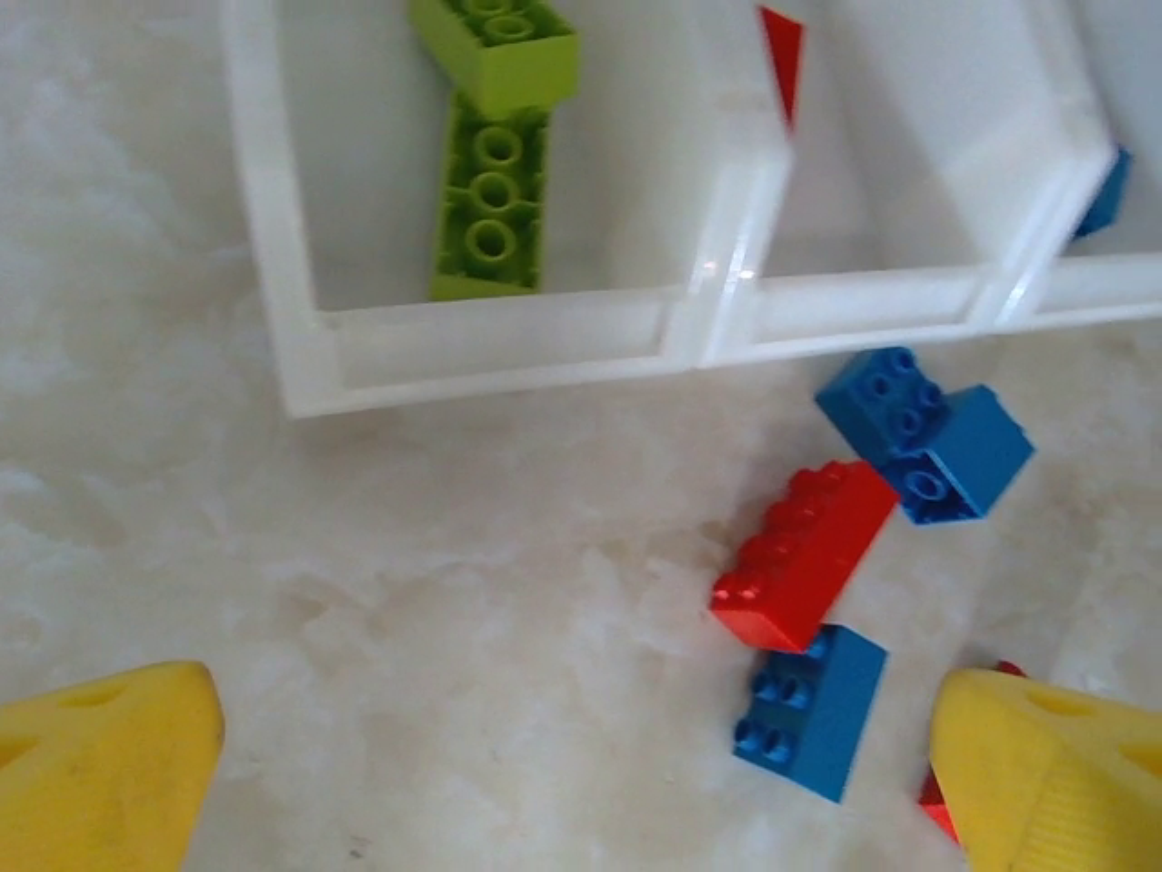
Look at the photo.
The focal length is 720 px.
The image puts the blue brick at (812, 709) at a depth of 209 mm.
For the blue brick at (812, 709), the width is 34 mm.
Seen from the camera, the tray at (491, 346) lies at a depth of 191 mm.
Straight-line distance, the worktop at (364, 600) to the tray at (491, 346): 83 mm.
